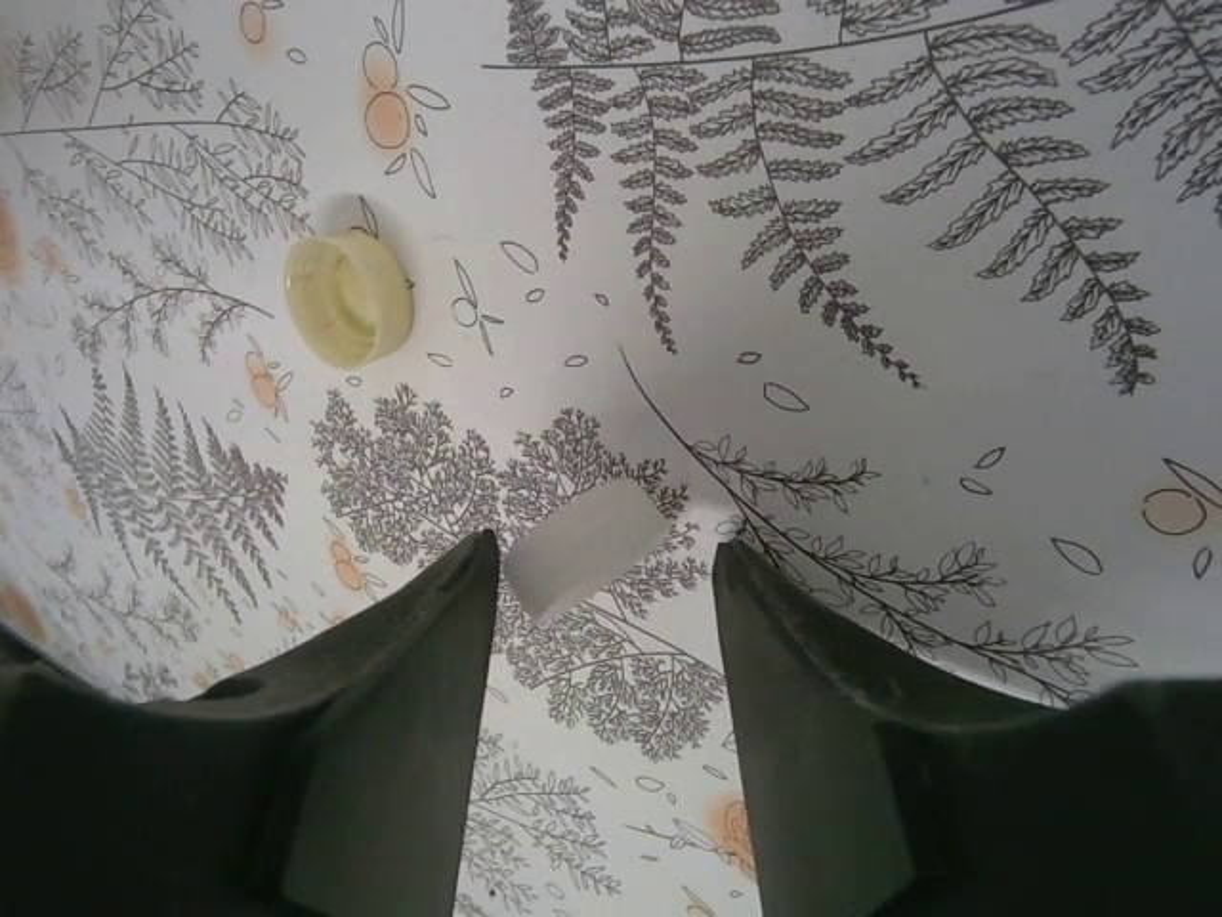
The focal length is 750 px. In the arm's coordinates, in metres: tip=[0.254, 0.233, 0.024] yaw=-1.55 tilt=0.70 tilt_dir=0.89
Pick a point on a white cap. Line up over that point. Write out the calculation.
White cap: at (579, 549)
Going straight down, the gripper lands at: (605, 552)
Offset right in the picture ≈ 0.001 m
Offset up in the picture ≈ 0.007 m
Picture right, in the arm's axes = (cos(yaw), sin(yaw)) = (cos(-1.55), sin(-1.55)) = (0.021, -1.000)
Picture up, in the arm's axes = (-sin(yaw), cos(yaw)) = (1.000, 0.021)
Move = offset right · picture right + offset up · picture up = 0.001 · (0.021, -1.000) + 0.007 · (1.000, 0.021) = (0.007, -0.001) m
Target = tip + move = (0.254, 0.233) + (0.007, -0.001) = (0.261, 0.232) m
Length of the move = √(0.007² + (-0.001)²) = 0.007 m
Lined up before moving (within 0.02 m)? 0.007 < 0.02, so yes
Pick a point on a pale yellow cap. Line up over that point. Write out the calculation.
Pale yellow cap: at (348, 300)
Going straight down, the gripper lands at: (605, 552)
Offset right in the picture ≈ -0.081 m
Offset up in the picture ≈ 0.038 m
Picture right, in the arm's axes = (cos(yaw), sin(yaw)) = (cos(-1.55), sin(-1.55)) = (0.021, -1.000)
Picture up, in the arm's axes = (-sin(yaw), cos(yaw)) = (1.000, 0.021)
Move = offset right · picture right + offset up · picture up = -0.081 · (0.021, -1.000) + 0.038 · (1.000, 0.021) = (0.036, 0.082) m
Target = tip + move = (0.254, 0.233) + (0.036, 0.082) = (0.290, 0.315) m
Length of the move = √(0.036² + 0.082²) = 0.090 m
Lined up before moving (within 0.02 m)? 0.090 ≥ 0.02, so no
